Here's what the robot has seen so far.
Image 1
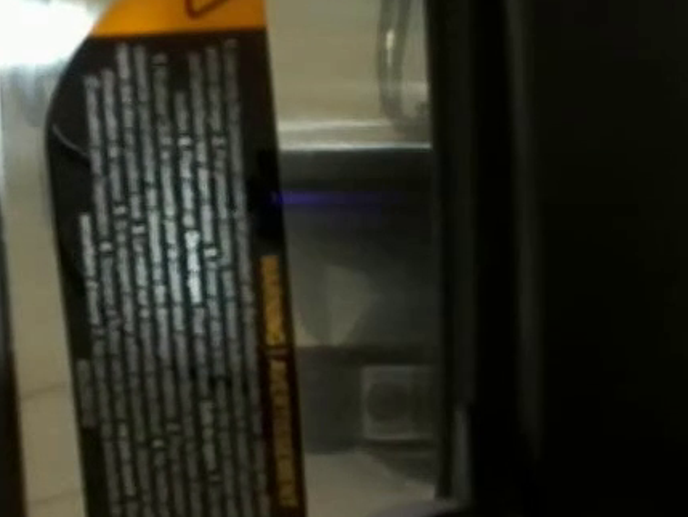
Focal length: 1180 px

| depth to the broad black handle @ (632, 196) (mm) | 131 |
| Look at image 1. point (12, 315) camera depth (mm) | 182 |
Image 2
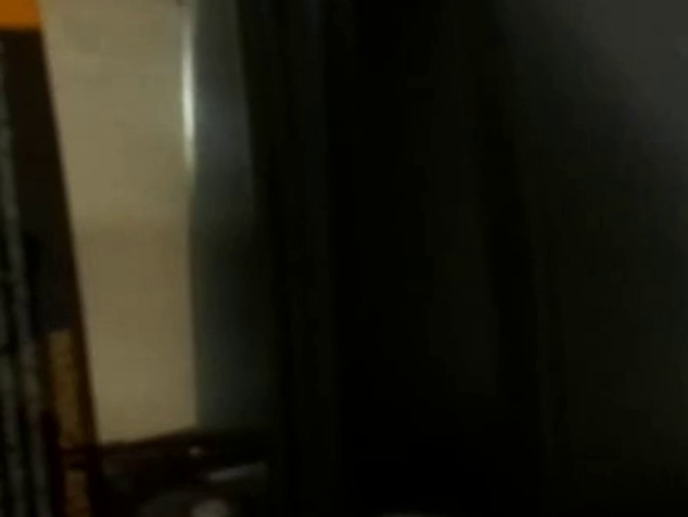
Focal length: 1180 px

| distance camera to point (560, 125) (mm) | 128 |
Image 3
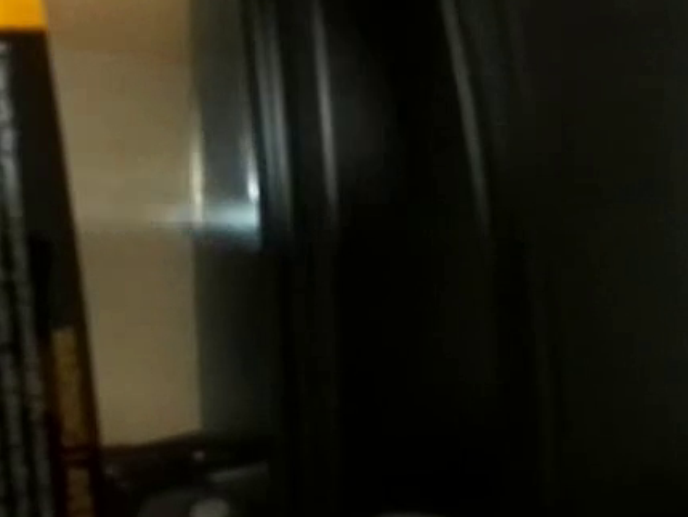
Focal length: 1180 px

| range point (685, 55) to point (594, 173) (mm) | 18 |
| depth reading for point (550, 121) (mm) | 125 |
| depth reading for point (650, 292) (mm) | 126 |
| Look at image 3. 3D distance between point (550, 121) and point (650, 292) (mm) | 22 |
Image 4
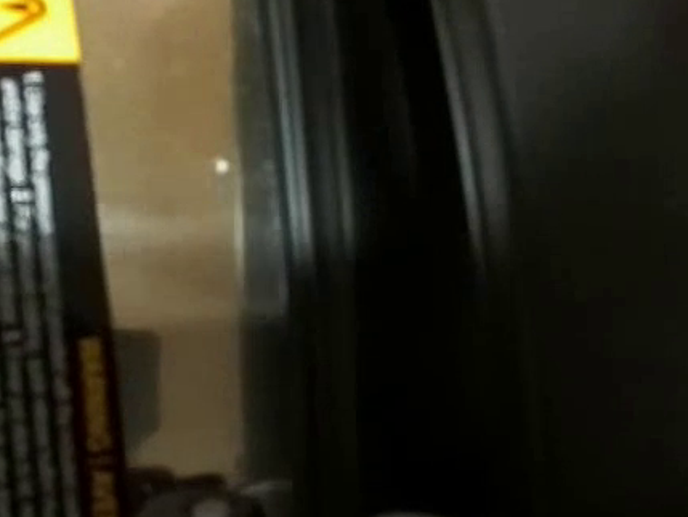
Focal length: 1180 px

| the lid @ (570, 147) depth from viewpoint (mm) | 128 |
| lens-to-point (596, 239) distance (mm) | 127 |
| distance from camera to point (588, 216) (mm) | 128 |
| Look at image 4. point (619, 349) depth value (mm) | 126 |
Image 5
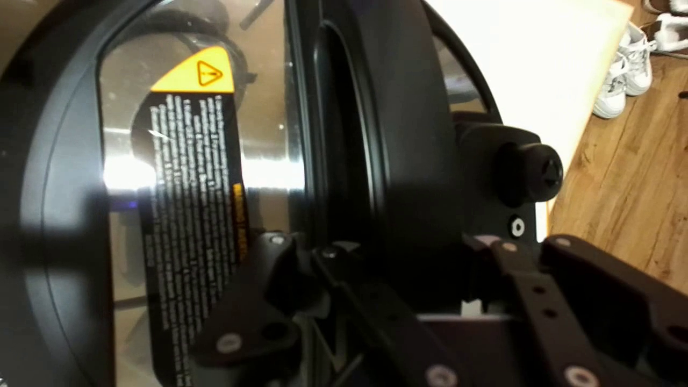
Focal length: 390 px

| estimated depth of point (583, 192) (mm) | 1173 |
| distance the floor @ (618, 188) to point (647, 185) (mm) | 90 |
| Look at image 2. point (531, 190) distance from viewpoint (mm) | 126 |
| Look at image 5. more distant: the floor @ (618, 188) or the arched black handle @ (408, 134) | floor |
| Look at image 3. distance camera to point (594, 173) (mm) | 125 |
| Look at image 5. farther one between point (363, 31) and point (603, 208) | point (603, 208) |
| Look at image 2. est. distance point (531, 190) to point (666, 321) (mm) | 22 |
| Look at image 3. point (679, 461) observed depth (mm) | 127 |
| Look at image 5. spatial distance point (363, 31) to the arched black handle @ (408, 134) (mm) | 37 |
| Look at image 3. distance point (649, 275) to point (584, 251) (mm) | 8 |
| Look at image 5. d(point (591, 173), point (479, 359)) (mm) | 1293 |
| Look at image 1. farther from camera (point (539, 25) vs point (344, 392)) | point (344, 392) |
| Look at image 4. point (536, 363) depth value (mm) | 124 |
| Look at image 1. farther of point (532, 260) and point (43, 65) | point (43, 65) |
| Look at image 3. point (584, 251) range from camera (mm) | 124 |
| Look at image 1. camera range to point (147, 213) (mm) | 175 |
